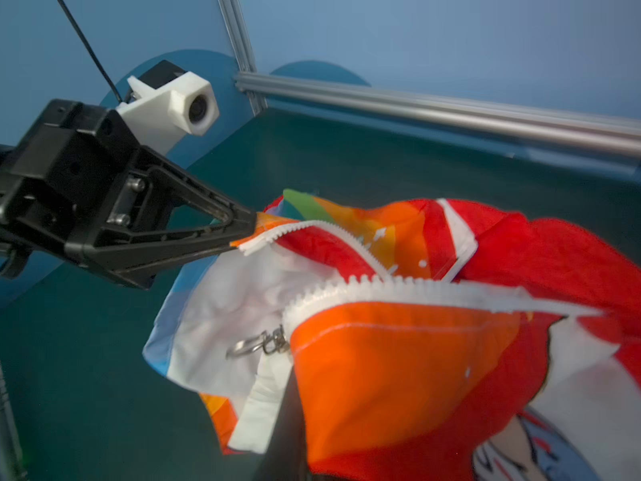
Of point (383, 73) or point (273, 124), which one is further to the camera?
point (273, 124)

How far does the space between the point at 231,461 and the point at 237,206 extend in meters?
0.26

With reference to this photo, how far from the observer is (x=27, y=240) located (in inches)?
4.72

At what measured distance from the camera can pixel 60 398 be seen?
331mm

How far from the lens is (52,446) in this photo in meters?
0.30

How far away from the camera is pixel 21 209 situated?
108mm

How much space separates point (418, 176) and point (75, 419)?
58.7cm

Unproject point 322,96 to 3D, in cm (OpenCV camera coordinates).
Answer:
(0.4, -30.4, 59.6)

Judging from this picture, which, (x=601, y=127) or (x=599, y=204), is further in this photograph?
(x=599, y=204)

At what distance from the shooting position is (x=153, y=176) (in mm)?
147

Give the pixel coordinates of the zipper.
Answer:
(395, 285)

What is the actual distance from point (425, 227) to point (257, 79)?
58.4 cm

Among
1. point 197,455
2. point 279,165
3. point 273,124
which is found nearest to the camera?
point 197,455

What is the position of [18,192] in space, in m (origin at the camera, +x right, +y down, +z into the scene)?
(-0.127, -0.019, 0.104)

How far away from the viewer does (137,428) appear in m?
0.30

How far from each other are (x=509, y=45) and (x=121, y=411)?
66.4 cm

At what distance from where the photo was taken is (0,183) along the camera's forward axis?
105 millimetres

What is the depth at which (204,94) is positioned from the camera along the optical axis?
7.18 inches
